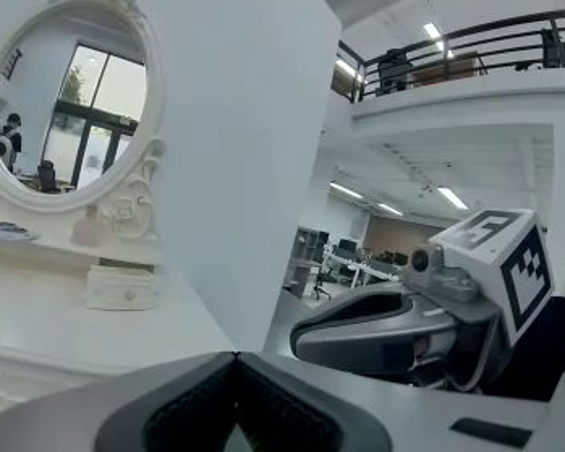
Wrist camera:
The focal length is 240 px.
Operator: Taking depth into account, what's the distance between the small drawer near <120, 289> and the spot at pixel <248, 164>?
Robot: 58.0 centimeters
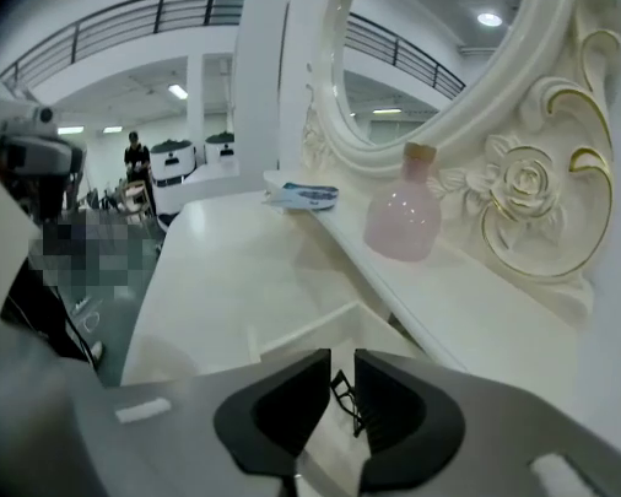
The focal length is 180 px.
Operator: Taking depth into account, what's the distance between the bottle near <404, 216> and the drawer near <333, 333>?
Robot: 12.2 centimeters
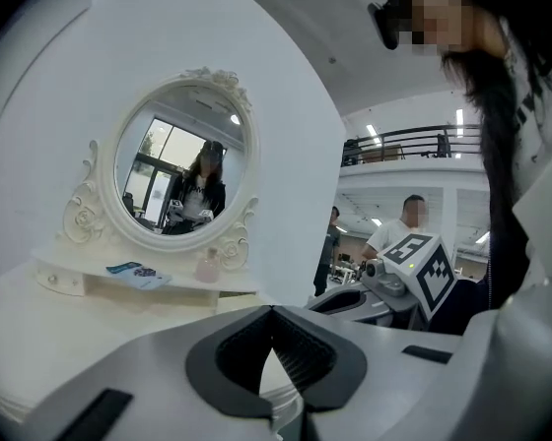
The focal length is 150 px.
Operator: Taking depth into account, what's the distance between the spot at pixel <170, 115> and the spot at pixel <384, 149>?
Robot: 369.9 centimeters
